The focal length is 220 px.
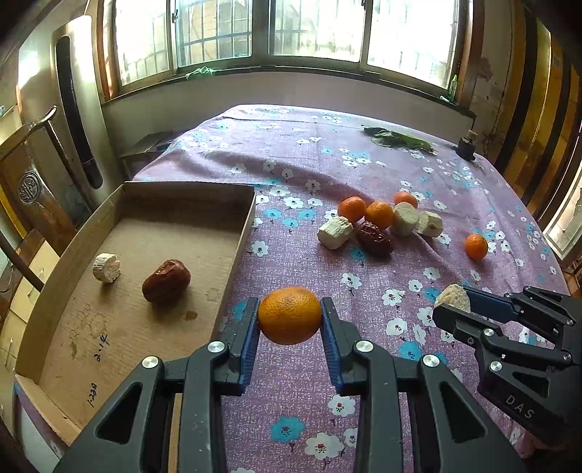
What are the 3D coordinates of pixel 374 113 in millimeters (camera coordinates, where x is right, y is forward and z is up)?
(485, 1070, 764)

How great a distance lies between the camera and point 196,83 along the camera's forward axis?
41.22 inches

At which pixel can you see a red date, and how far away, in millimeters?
(166,280), 166 millimeters

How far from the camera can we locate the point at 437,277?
21.2 centimetres

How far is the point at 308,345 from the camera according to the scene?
0.545 feet

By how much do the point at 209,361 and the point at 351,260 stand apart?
184 mm

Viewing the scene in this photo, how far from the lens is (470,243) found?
228 mm

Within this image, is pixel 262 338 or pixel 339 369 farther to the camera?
pixel 262 338

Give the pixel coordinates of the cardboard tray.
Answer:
(236, 240)

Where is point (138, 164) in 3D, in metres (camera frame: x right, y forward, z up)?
(-1.006, 1.154, 0.535)

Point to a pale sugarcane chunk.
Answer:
(106, 267)

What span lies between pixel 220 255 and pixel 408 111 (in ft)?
4.423

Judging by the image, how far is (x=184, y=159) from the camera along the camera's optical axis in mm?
350

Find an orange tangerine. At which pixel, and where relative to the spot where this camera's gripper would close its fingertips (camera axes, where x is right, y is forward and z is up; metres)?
[290,315], offset (0.000, -0.030, 0.002)

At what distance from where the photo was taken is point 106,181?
1.301m

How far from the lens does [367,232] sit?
22.5 centimetres

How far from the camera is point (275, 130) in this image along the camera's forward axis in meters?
0.468

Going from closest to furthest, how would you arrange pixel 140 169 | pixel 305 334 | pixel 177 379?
1. pixel 177 379
2. pixel 305 334
3. pixel 140 169

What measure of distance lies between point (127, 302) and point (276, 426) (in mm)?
173

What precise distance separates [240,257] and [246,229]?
0.099 feet

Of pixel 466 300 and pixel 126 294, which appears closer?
pixel 466 300
